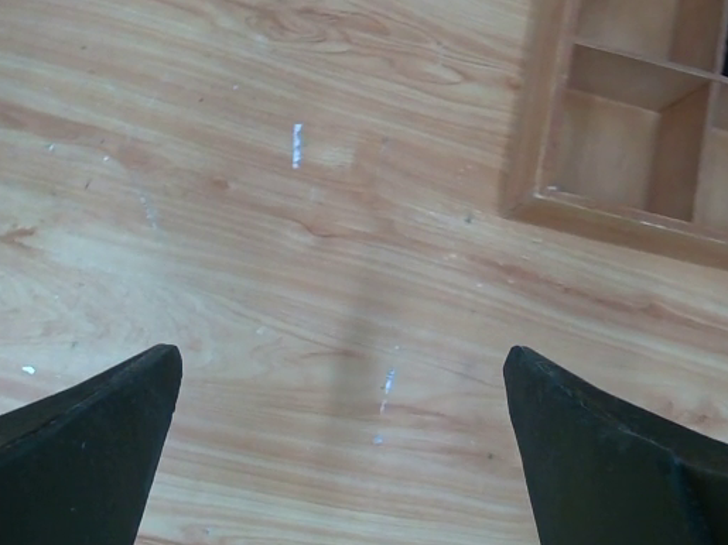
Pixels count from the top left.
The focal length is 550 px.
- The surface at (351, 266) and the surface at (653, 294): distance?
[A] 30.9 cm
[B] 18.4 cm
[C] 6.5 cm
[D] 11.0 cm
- [B]
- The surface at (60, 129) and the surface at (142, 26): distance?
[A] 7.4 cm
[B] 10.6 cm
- [A]
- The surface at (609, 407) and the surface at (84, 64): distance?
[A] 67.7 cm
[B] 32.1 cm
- [B]
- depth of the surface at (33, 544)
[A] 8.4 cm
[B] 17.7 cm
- [A]
